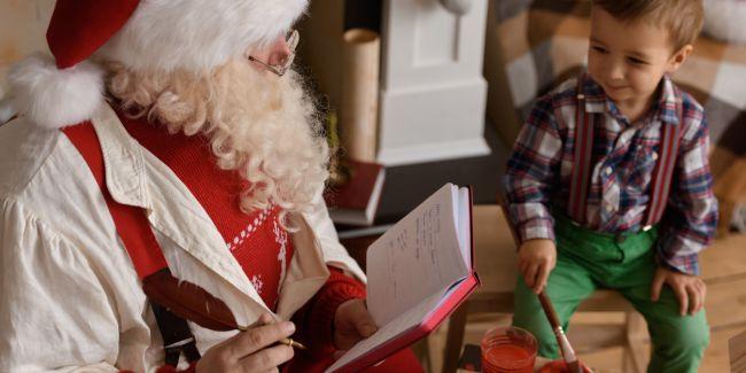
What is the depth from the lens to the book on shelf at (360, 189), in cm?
241.6
